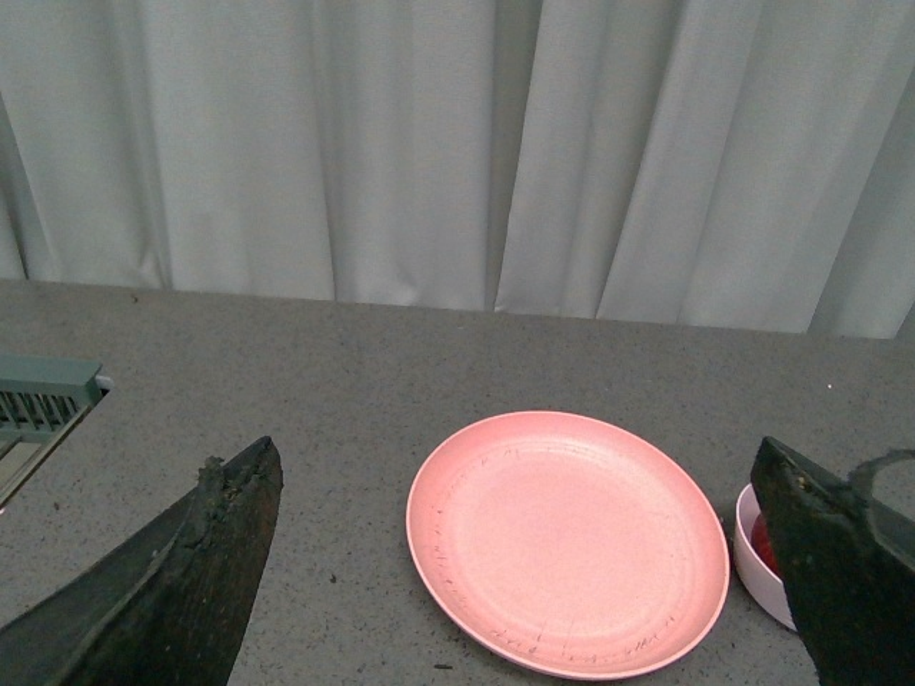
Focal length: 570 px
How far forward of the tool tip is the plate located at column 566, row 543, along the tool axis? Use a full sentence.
Along the gripper's pointing direction, the plate located at column 566, row 543 lies ahead of the fingertips by 8.3 in.
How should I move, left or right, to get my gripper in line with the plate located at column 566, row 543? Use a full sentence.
With respect to the fingers, the plate located at column 566, row 543 is located on the right.
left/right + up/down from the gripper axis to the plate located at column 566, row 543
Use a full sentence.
It's 2.8 in to the right and 10.4 in down in the gripper's frame.
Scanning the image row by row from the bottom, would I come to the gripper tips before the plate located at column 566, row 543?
No.
